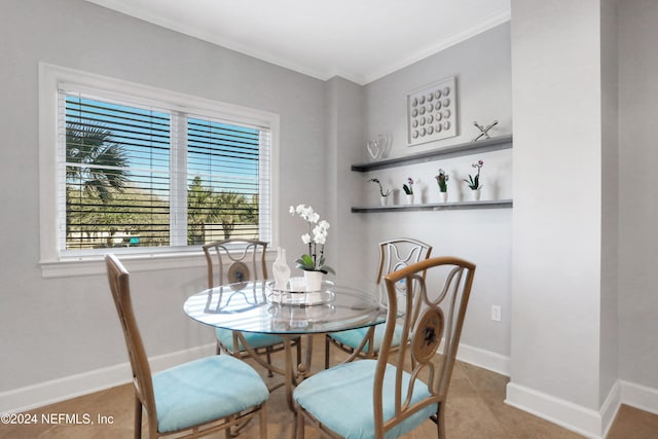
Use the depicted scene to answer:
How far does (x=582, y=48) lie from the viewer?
1808 millimetres

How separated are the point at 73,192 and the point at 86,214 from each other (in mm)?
162

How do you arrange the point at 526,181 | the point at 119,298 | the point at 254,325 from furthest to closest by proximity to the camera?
the point at 526,181 → the point at 254,325 → the point at 119,298

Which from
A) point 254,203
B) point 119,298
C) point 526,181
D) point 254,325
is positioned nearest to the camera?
point 119,298

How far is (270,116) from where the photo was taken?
3148 mm

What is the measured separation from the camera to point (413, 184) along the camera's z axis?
3.11 metres

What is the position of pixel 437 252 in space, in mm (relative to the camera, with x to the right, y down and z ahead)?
(946, 287, 2945)

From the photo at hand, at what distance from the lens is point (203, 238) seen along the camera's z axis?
9.27 ft

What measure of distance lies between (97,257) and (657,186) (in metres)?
3.53

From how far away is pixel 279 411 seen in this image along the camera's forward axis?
1999 mm

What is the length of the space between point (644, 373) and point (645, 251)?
73 centimetres

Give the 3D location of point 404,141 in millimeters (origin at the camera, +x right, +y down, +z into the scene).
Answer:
(720, -745, 3221)

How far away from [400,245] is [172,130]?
2220mm

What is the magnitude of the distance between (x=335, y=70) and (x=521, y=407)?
10.4 feet

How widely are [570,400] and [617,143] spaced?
1.53m

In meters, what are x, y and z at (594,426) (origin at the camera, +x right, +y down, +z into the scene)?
(1.38, 1.07, 1.76)

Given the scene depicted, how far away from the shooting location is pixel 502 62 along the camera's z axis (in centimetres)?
253

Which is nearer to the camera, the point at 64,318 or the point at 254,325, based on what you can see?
the point at 254,325

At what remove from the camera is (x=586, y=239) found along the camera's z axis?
5.91 feet

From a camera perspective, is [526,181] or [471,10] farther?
[471,10]

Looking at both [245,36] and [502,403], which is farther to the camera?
[245,36]

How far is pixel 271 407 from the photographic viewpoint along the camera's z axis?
2047 millimetres

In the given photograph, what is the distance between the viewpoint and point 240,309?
5.18 ft
